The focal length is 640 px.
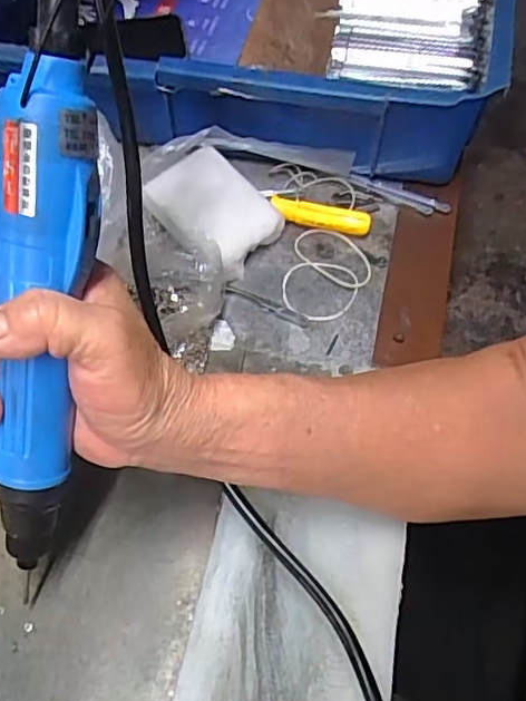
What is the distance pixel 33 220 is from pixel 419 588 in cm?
32.3

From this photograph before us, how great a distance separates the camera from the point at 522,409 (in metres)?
0.30

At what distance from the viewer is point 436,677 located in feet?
1.29

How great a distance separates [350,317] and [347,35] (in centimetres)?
19.9

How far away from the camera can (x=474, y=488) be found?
0.974ft

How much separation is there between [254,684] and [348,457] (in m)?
0.11

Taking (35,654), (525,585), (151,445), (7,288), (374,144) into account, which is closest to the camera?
(7,288)

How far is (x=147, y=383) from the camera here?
245 mm

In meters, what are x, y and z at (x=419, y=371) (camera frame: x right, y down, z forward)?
(0.073, 0.011, 0.309)

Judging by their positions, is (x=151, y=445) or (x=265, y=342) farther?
(x=265, y=342)

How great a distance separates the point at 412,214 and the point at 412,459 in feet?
0.70

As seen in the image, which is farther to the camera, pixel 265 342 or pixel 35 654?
pixel 265 342

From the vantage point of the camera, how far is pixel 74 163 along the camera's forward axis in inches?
8.63

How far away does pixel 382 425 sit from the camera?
0.29 metres

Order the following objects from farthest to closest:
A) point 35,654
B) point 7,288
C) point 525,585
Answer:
point 525,585 > point 35,654 > point 7,288

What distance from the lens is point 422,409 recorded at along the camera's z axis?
0.954 feet

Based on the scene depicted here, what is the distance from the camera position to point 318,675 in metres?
0.28

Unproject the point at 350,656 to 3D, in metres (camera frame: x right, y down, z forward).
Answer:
(0.039, 0.138, 0.286)

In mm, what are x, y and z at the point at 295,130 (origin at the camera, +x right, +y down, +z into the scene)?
(20, -144, 434)

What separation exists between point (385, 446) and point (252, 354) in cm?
12.7

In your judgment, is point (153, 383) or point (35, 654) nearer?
point (153, 383)

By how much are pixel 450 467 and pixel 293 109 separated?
25.2 centimetres

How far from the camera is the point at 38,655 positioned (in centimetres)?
29.4
